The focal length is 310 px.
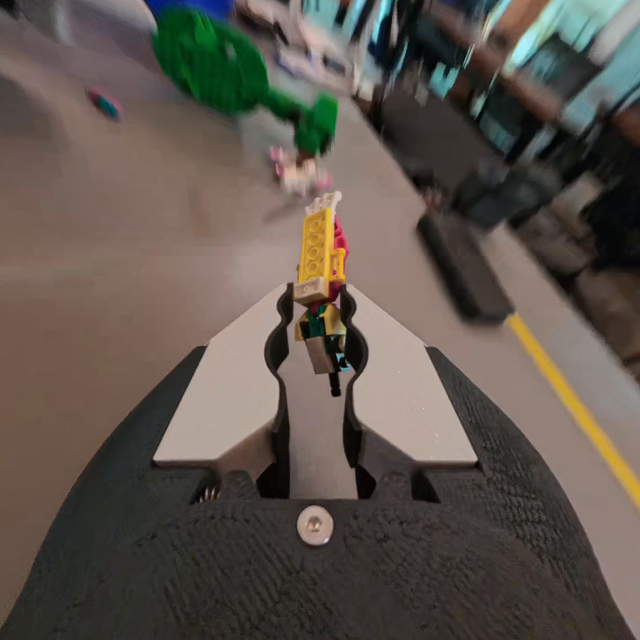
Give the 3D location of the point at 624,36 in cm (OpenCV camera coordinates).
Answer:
(254.2, -236.8, 250.8)

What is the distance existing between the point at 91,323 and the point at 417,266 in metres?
0.263

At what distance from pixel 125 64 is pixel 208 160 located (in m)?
0.125

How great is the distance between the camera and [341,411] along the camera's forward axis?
0.181 meters

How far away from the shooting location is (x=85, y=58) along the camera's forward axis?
0.243 m

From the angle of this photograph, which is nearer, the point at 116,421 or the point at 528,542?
the point at 528,542

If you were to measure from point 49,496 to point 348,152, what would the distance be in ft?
1.285

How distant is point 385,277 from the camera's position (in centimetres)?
26.8

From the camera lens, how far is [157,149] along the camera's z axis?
0.225 meters

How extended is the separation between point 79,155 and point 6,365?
5.63 inches

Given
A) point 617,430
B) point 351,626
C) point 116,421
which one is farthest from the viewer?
point 617,430

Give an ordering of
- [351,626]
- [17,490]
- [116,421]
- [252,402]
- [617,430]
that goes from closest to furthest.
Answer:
[351,626] < [252,402] < [17,490] < [116,421] < [617,430]

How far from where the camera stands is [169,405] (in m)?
0.076

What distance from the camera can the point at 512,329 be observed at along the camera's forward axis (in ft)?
1.040

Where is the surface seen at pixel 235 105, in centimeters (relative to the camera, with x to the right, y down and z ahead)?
(-8.0, -20.4, 28.5)

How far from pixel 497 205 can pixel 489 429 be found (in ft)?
1.313

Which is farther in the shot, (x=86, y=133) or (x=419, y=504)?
(x=86, y=133)

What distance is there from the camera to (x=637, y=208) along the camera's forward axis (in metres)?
1.694

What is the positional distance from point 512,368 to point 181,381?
0.968 feet

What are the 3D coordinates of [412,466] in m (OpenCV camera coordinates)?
(0.019, 0.030, 0.064)

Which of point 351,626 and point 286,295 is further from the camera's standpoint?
point 286,295

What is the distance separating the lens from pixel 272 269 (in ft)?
0.703

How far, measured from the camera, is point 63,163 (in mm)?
183
